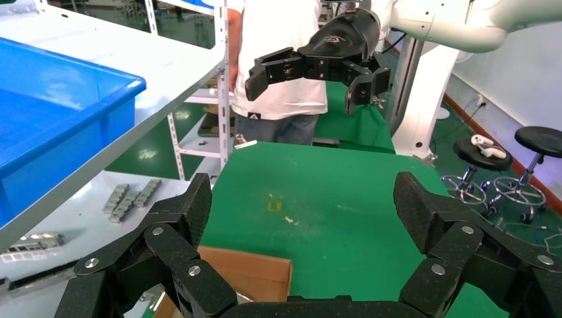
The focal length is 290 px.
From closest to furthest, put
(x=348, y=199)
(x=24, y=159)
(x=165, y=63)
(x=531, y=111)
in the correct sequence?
(x=24, y=159)
(x=165, y=63)
(x=348, y=199)
(x=531, y=111)

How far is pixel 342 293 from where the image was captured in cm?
49.6

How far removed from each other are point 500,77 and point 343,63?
3194mm

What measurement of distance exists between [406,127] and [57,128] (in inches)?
75.86

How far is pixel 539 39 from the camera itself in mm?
2363

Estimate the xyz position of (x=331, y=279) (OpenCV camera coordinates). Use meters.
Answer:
(0.088, 0.211, 0.517)

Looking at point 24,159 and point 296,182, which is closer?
point 24,159

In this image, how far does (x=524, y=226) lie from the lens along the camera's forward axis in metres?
1.908

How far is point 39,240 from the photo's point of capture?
66.9cm

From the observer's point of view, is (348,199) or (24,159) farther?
(348,199)

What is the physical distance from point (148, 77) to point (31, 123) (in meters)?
0.219

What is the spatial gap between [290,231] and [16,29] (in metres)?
0.711

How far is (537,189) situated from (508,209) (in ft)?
0.977

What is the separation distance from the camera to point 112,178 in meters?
0.915

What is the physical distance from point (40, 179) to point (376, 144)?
125.5 centimetres

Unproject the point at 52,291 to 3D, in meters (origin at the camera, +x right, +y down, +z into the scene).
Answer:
(-0.475, 0.267, 0.590)

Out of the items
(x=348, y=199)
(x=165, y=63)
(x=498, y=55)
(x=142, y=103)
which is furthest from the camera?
(x=498, y=55)

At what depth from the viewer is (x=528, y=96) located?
2.402 metres

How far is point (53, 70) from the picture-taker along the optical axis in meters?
0.361

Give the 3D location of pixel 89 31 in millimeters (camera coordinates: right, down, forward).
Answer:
(-448, -307, 666)

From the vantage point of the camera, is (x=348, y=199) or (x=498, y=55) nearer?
(x=348, y=199)

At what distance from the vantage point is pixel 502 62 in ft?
8.872

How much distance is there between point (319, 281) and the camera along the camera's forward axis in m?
0.514
